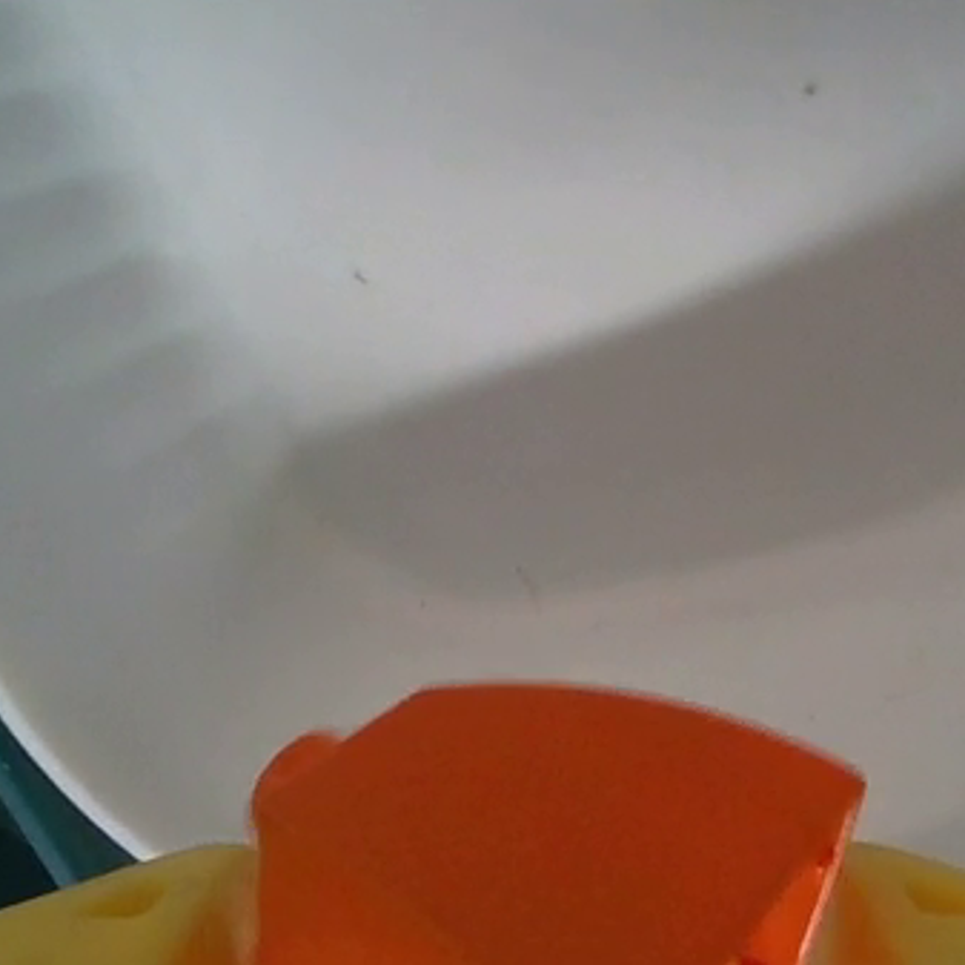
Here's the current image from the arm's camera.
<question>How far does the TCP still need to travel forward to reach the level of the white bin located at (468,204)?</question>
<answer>9.9 centimeters.</answer>
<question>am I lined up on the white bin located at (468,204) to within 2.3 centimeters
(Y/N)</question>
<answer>N.</answer>
